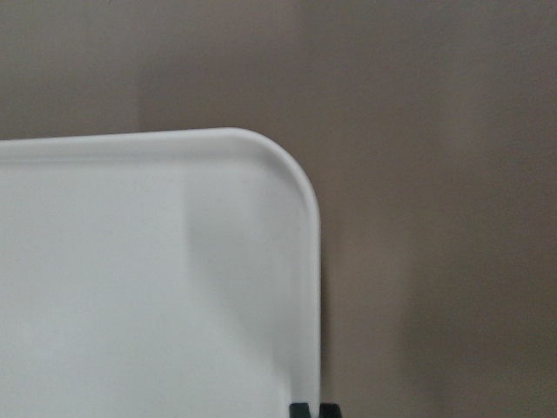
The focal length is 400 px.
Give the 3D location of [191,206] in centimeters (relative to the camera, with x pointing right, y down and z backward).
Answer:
(-4.0, 0.0, -18.5)

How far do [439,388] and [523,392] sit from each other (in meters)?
0.04

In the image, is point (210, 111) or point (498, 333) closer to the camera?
point (498, 333)

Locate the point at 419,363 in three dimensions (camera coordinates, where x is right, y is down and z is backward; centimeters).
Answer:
(7.8, 8.6, -22.3)

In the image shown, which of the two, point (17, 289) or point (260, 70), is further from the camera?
point (260, 70)

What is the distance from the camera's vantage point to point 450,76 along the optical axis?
199 mm

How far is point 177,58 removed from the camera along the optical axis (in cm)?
26.6

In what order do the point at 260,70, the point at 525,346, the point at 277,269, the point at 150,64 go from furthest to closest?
the point at 150,64
the point at 260,70
the point at 525,346
the point at 277,269

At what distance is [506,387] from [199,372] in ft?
0.51

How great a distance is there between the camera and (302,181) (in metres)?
0.20

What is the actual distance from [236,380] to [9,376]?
4.82 inches

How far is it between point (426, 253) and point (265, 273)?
9.3 cm

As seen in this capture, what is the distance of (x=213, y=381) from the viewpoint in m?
0.18

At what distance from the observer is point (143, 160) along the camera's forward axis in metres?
0.19

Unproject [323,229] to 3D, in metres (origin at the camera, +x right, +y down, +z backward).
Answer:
(0.026, 0.013, -0.237)

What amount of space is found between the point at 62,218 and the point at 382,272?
17.0 centimetres

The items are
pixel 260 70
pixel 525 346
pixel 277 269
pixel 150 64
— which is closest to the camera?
pixel 277 269

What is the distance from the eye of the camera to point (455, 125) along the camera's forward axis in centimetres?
20.2

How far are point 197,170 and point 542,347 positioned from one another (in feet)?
0.61

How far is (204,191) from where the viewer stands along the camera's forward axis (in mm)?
186

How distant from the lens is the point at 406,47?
207 mm

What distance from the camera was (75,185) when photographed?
0.20 m

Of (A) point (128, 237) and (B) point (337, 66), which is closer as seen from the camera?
(A) point (128, 237)
